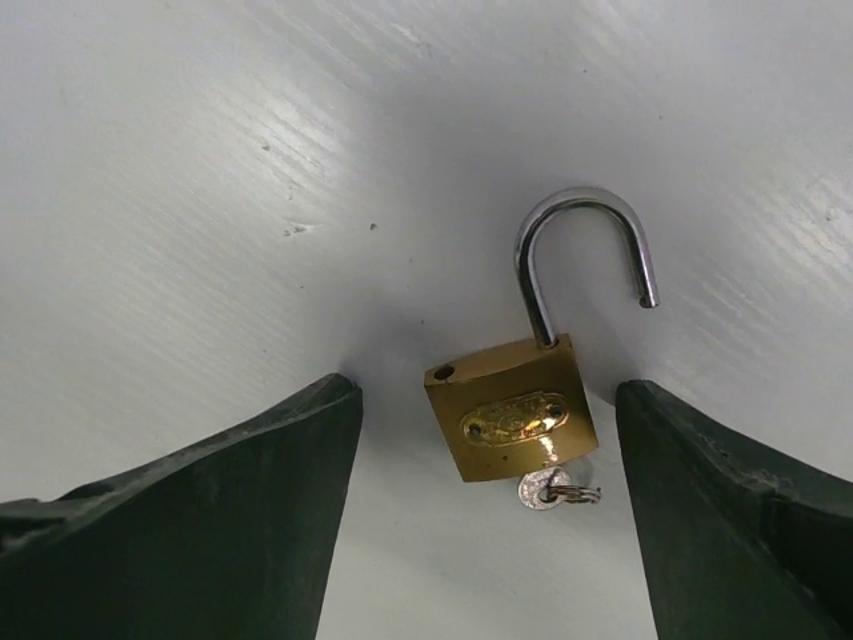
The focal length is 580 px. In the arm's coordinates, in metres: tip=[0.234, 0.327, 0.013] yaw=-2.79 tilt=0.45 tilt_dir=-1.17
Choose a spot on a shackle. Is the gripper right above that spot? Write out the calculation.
Shackle: pixel (581, 196)
Where the gripper would land: (487, 387)
Gap right in the picture ≈ 0.021 m
Gap up in the picture ≈ 0.050 m
Picture right, in the arm's axes = (cos(yaw), sin(yaw)) = (cos(-2.79), sin(-2.79)) = (-0.939, -0.344)
Picture up, in the arm's axes = (-sin(yaw), cos(yaw)) = (0.344, -0.939)
Move = gap right × picture right + gap up × picture up = 0.021 × (-0.939, -0.344) + 0.050 × (0.344, -0.939) = (-0.003, -0.054) m
New position = tip + move = (0.234, 0.327) + (-0.003, -0.054) = (0.231, 0.273) m
Distance to move = √((-0.003)² + (-0.054)²) = 0.054 m
Lined up (within 0.02 m)? 0.054 ≥ 0.02, so no
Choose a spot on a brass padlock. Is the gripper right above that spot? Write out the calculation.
Brass padlock: pixel (507, 396)
Where the gripper would land: (487, 387)
Gap right in the picture ≈ 0.005 m
Gap up in the picture ≈ 0.003 m
Picture right, in the arm's axes = (cos(yaw), sin(yaw)) = (cos(-2.79), sin(-2.79)) = (-0.939, -0.344)
Picture up, in the arm's axes = (-sin(yaw), cos(yaw)) = (0.344, -0.939)
Move = gap right × picture right + gap up × picture up = 0.005 × (-0.939, -0.344) + 0.003 × (0.344, -0.939) = (-0.004, -0.005) m
New position = tip + move = (0.234, 0.327) + (-0.004, -0.005) = (0.230, 0.322) m
Distance to move = √((-0.004)² + (-0.005)²) = 0.006 m
Lined up (within 0.02 m)? 0.006 < 0.02, so yes
